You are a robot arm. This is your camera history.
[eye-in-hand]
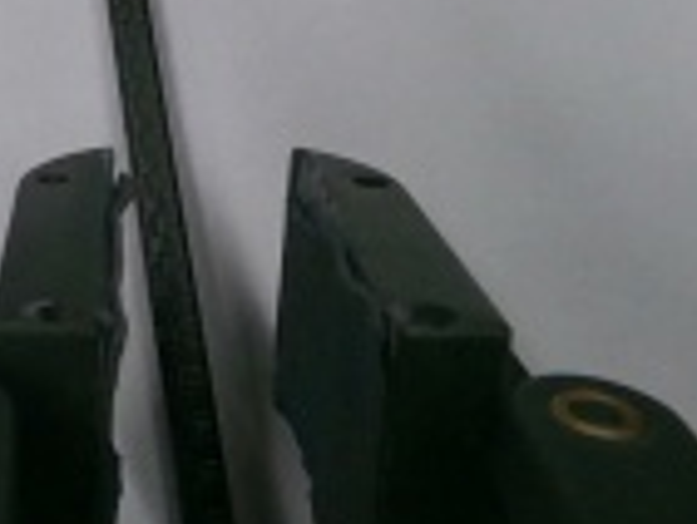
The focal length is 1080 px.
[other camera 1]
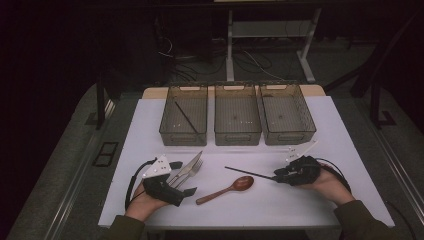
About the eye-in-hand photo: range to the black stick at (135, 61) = 13cm
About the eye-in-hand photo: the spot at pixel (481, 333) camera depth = 7cm
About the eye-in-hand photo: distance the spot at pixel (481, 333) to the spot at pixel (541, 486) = 1cm
